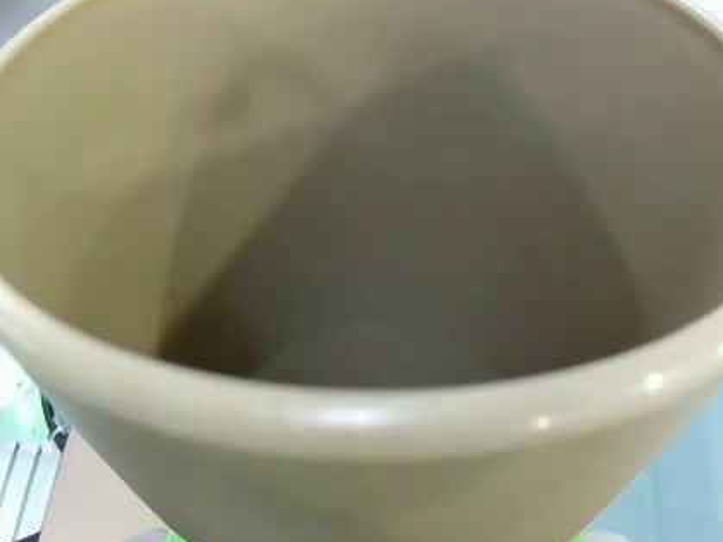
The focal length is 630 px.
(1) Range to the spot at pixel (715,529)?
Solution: 33.3 centimetres
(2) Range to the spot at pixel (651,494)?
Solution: 35.2 centimetres
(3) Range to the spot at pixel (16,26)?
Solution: 279.7 centimetres
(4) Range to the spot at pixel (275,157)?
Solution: 13.1 centimetres
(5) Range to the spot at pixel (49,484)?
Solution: 52.9 centimetres
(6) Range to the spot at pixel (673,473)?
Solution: 35.9 centimetres
